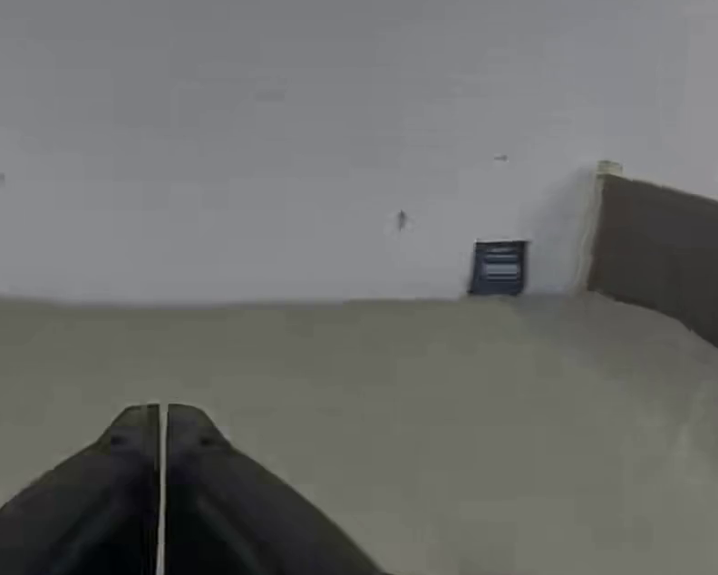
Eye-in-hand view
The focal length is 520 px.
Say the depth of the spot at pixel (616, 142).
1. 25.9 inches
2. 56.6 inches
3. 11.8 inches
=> 2
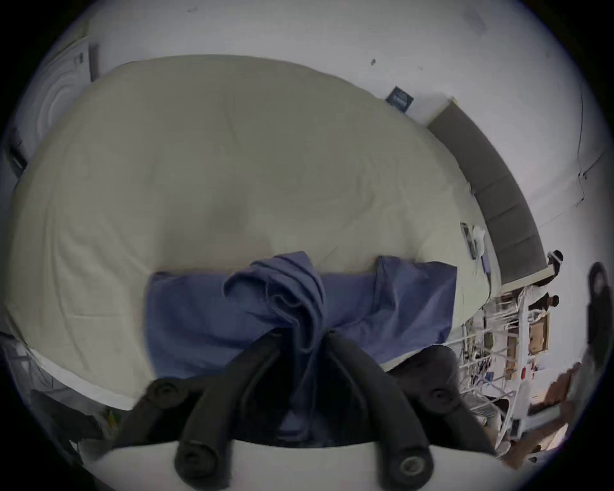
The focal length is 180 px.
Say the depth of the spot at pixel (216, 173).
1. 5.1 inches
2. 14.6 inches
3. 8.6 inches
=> 3
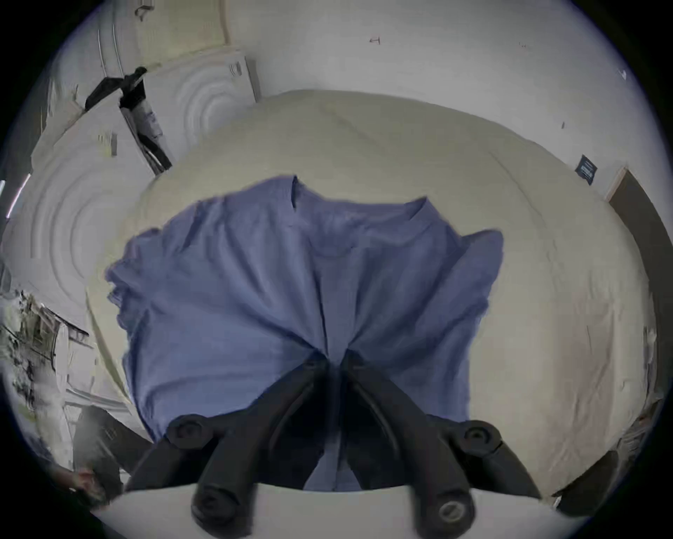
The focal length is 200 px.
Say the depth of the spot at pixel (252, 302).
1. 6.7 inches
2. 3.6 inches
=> 1
